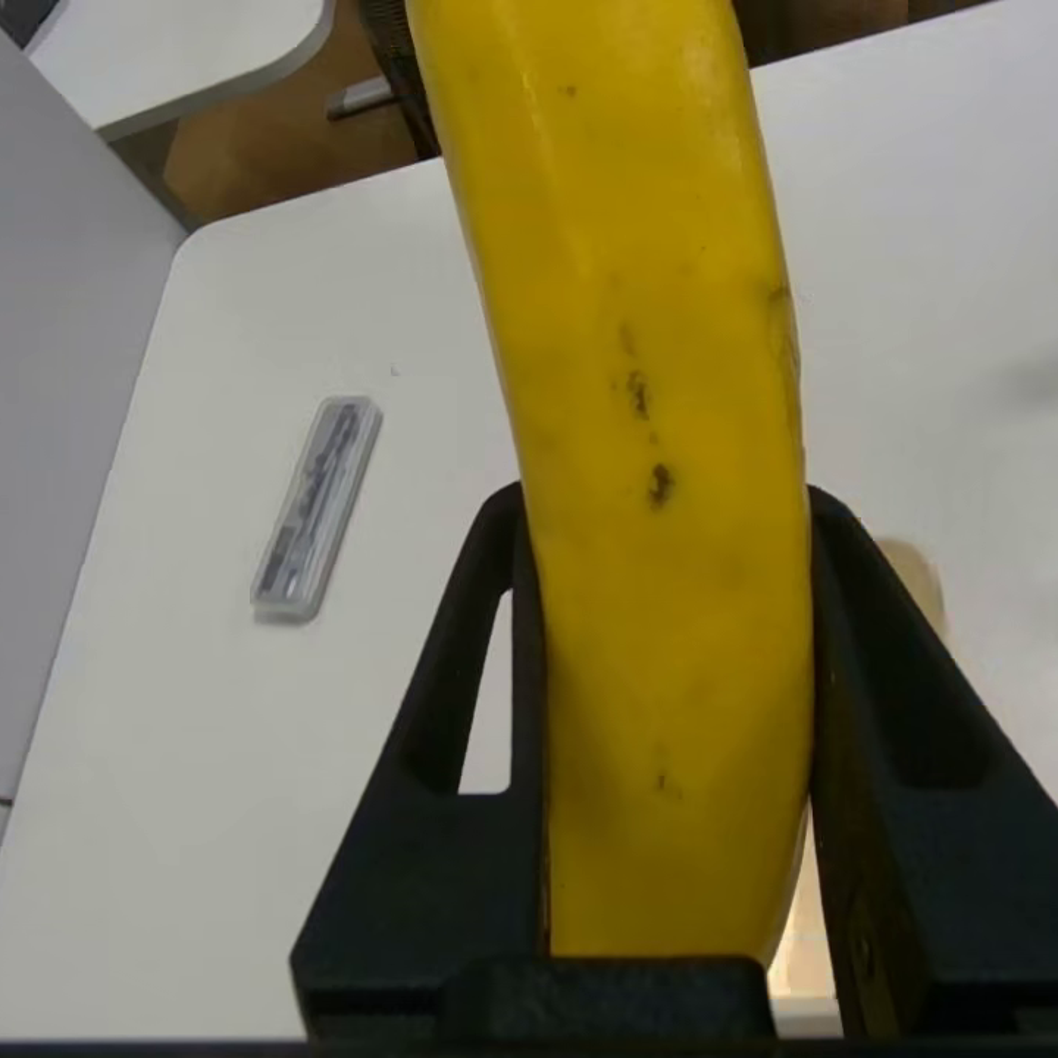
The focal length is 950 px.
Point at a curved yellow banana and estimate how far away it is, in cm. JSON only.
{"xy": [588, 90], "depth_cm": 8.5}
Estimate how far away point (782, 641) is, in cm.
9.7
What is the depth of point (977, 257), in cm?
44.9
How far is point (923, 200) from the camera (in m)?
0.47
